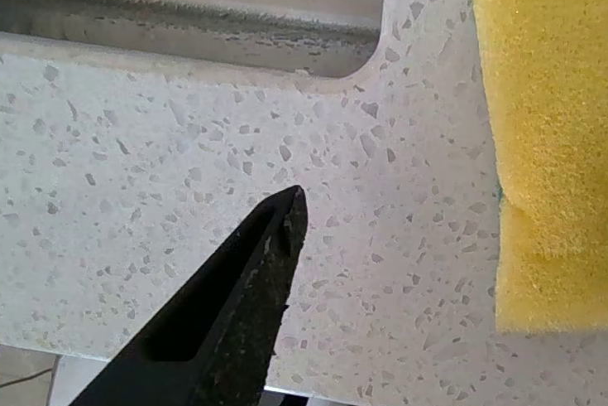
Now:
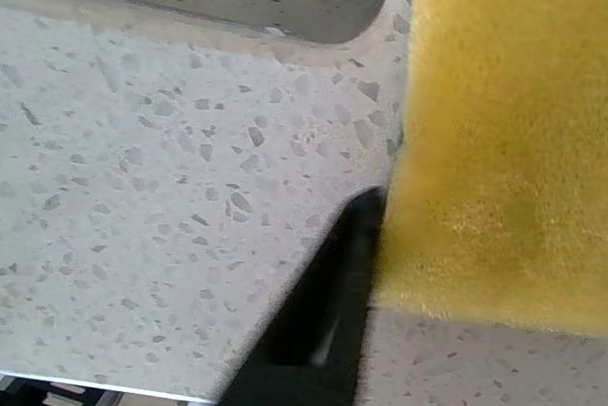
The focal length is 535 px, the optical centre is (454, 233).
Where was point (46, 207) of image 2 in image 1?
[132, 218]
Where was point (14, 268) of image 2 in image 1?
[108, 269]
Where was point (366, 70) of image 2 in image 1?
[367, 94]
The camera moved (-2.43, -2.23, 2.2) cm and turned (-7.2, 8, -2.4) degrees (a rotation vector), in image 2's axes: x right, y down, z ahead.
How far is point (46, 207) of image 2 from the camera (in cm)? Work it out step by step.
Same point in image 1: (132, 218)
Lens distortion: small
Without the rotation = (132, 218) rotated by (7.2, -8, 2.4) degrees = (17, 128)
Shift in y = 128 - 207 = -79 px
Pixels from centre = 128 - 233 = -105 px
Depth = (focal length * move down - pixels from centre * move ahead) / shift = (535 * (-2.23) - (-105) * 2.2) / (-79) = (-1193.05 - (-231)) / (-79) = -962.05 / (-79) = 12.2 cm
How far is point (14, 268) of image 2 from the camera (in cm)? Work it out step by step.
Same point in image 1: (108, 269)
Lens distortion: small
Without the rotation = (108, 269) rotated by (7.2, -8, 2.4) degrees = (-10, 184)
Shift in y = 184 - 268 = -84 px
Pixels from centre = 184 - 233 = -49 px
Depth = (focal length * move down - pixels from centre * move ahead) / shift = (535 * (-2.23) - (-49) * 2.2) / (-84) = (-1193.05 - (-107.8)) / (-84) = -1085.25 / (-84) = 12.9 cm
